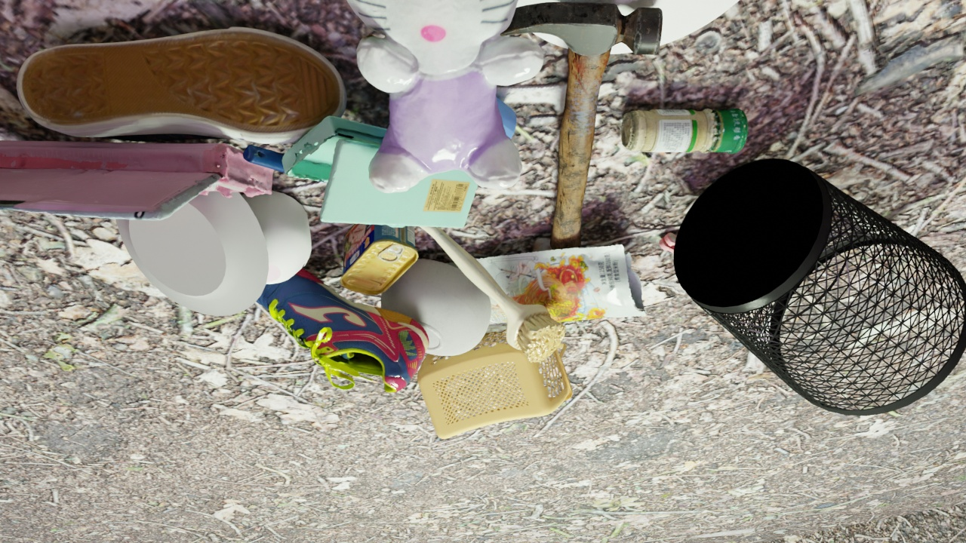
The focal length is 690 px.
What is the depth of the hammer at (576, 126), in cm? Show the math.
Edge pixels: (577, 3), (577, 246)
Real size parallel to the image plane ≈ 22.8 cm
Size in pixels = 246 − 3 = 243 px
Distance = focal length × real size ÷ size in pixels = 690 × 22.8 ÷ 243 = 64.7 cm
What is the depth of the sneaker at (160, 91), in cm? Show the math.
Edge pixels: (18, 77), (345, 89)
Real size parallel to the image plane ≈ 26.1 cm
Size in pixels = √((345 − 18)² + (89 − 77)²) = 327 px
Distance = focal length × real size ÷ size in pixels = 690 × 26.1 ÷ 327 = 55.1 cm
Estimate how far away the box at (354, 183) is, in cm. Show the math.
Edge pixels: (282, 157), (471, 205)
Real size parallel to the image plane ≈ 16.8 cm
Size in pixels = √((471 − 282)² + (205 − 157)²) = 195 px
Distance = focal length × real size ÷ size in pixels = 690 × 16.8 ÷ 195 = 59.4 cm
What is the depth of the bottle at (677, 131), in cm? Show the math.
Edge pixels: (621, 130), (748, 130)
Real size parallel to the image plane ≈ 11.7 cm
Size in pixels = 748 − 621 = 127 px
Distance = focal length × real size ÷ size in pixels = 690 × 11.7 ÷ 127 = 63.6 cm
